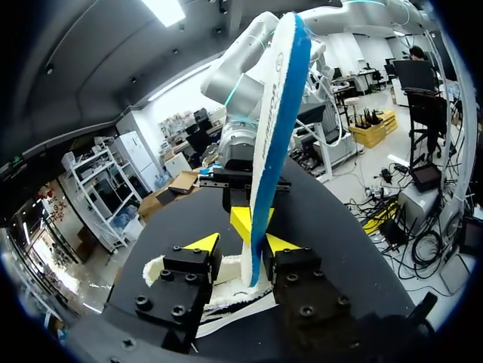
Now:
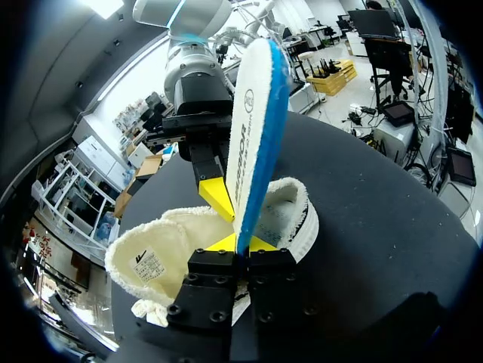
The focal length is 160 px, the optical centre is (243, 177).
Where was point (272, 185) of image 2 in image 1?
hidden
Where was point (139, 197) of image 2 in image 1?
[169, 210]
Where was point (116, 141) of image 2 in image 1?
[157, 144]
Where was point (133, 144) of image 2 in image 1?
[173, 152]
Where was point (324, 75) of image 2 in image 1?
[365, 125]
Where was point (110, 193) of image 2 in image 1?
[139, 190]
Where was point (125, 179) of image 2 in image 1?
[157, 181]
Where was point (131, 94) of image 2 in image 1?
[181, 103]
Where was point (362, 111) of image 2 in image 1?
[395, 168]
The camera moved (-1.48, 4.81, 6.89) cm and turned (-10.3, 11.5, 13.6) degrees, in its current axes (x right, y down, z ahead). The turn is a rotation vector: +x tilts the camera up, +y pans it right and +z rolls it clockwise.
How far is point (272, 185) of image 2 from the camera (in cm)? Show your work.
Match in image 1: hidden, so can't triangulate
Estimated depth ≈ 16.4 cm
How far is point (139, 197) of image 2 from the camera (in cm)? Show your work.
Match in image 1: (169, 210)
Lens distortion: too large to triangulate
Estimated depth ≈ 51.1 cm
